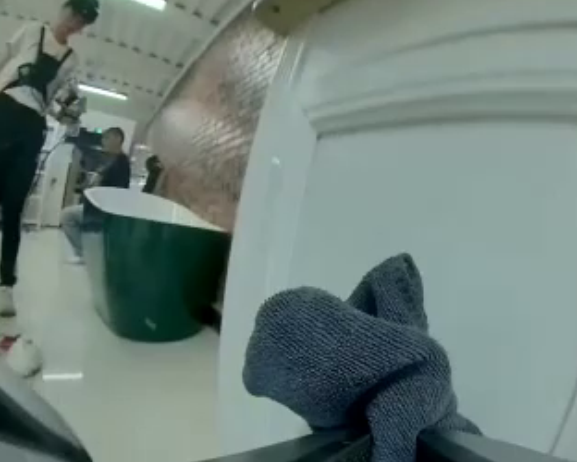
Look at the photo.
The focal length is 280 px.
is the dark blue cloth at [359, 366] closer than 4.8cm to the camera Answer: nope
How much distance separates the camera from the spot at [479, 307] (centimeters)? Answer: Approximately 10.0cm.
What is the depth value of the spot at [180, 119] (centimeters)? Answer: 326.2cm or so.
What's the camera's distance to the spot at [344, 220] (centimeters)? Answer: It's 18.1cm away.
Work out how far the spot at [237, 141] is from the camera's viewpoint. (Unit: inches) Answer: Maybe 66.2in.
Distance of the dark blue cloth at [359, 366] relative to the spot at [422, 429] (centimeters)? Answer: approx 3.4cm
